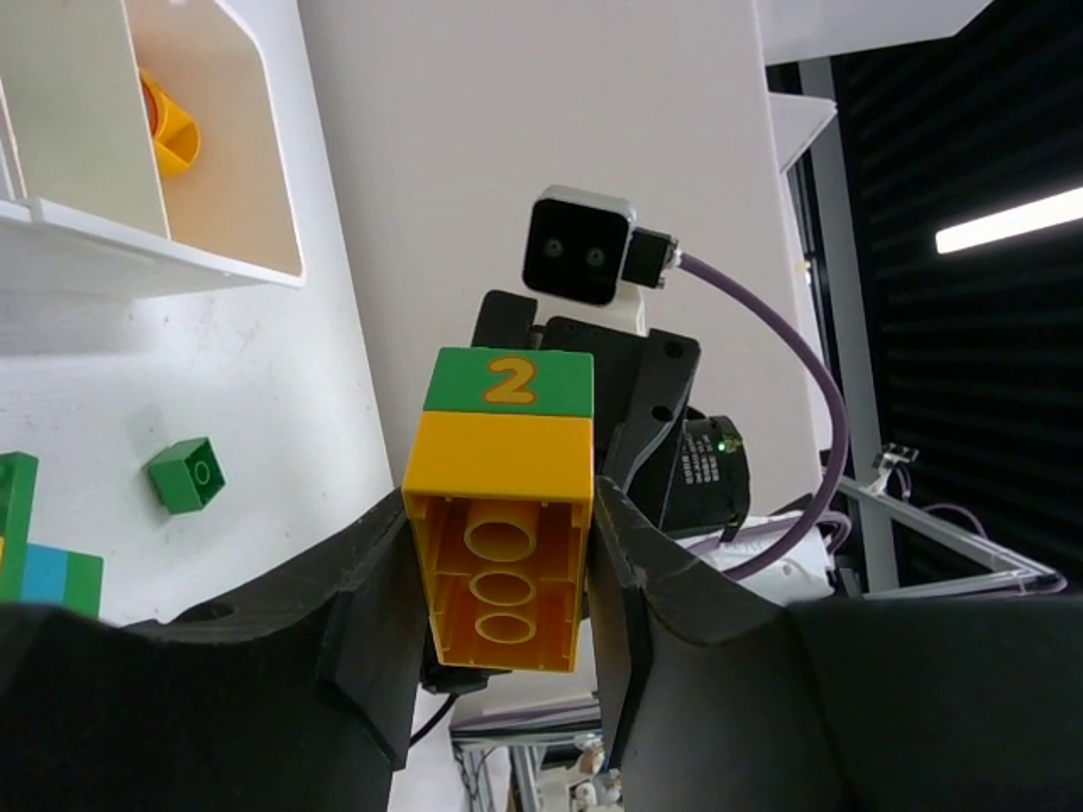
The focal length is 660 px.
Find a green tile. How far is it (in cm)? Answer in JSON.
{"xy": [85, 567], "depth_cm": 25.7}
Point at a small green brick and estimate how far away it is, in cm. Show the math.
Location: (476, 379)
Opposite edges: (433, 378), (593, 384)
Apparent size = √((593 − 433)² + (384 − 378)²) = 160 px
Real size ≈ 3.1 cm
Depth = focal length × real size / apparent size = 660 × 3.1 / 160 = 12.8 cm
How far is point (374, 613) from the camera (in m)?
0.09
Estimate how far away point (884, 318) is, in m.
3.62
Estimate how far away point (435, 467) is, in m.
0.11
